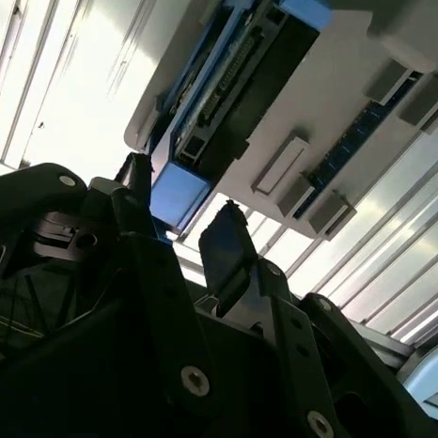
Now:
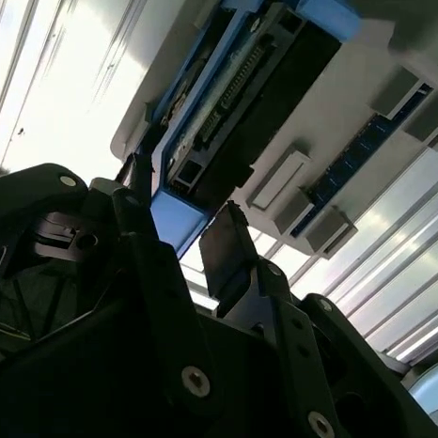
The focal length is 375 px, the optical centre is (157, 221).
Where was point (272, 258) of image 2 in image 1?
[276, 243]
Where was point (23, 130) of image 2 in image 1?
[43, 123]
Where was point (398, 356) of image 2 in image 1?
[401, 338]
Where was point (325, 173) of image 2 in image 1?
[325, 158]
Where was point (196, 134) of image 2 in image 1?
[200, 113]
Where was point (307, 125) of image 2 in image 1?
[306, 113]
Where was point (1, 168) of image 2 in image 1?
[22, 160]
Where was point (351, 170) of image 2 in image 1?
[349, 154]
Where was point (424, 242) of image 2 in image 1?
[423, 223]
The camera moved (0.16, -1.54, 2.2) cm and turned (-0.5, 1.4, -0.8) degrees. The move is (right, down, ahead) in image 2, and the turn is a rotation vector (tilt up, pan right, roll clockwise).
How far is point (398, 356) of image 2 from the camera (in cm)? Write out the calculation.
In image 1: (401, 338)
Lens distortion: small
Corrected for the turn = (401, 338) rotated by (0.5, -1.4, 0.8) degrees = (386, 336)
Parallax in y = 336 - 356 = -20 px
Pixels from centre = 336 - 221 = 115 px
Depth = (focal length * move down - pixels from centre * move ahead) / parallax = (375 * (-1.54) - 115 * 2.2) / (-20) = (-577.5 - 253) / (-20) = -830.5 / (-20) = 41.5 cm
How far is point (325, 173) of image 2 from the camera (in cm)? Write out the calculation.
In image 1: (325, 158)
Lens distortion: small
Corrected for the turn = (325, 158) rotated by (0.5, -1.4, 0.8) degrees = (315, 158)
Parallax in y = 158 - 173 = -15 px
Pixels from centre = 158 - 221 = -63 px
Depth = (focal length * move down - pixels from centre * move ahead) / parallax = (375 * (-1.54) - (-63) * 2.2) / (-15) = (-577.5 - (-138.6)) / (-15) = -438.9 / (-15) = 29.3 cm
